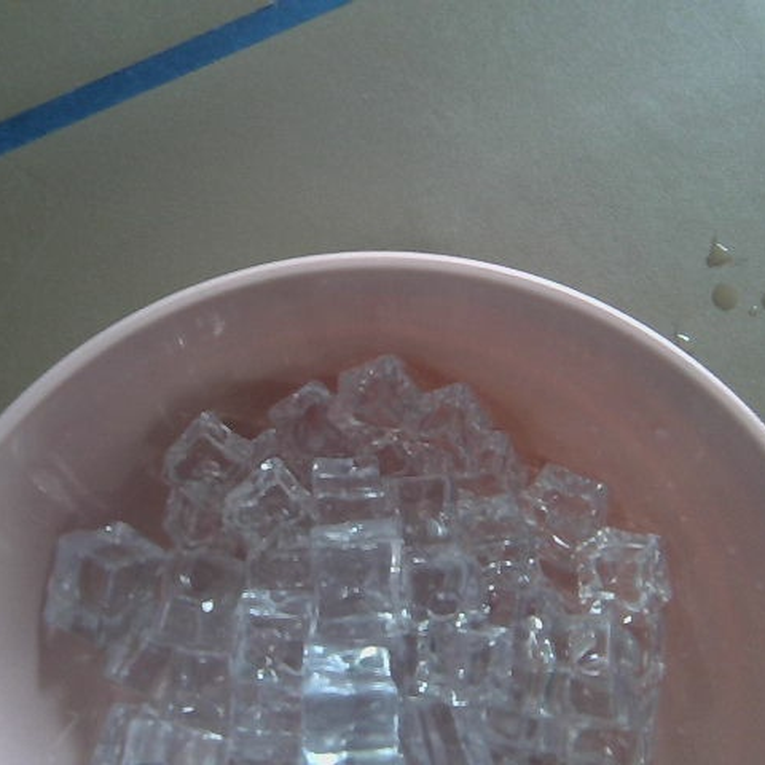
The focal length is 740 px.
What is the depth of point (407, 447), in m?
0.204
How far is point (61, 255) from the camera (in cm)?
24.5
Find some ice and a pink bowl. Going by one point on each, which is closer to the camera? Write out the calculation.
Ice: at (105, 572), depth ≈ 19.7 cm
Pink bowl: at (593, 394), depth ≈ 17.3 cm
Comparison: 17.3 < 19.7
Closer: pink bowl
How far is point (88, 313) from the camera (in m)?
0.245
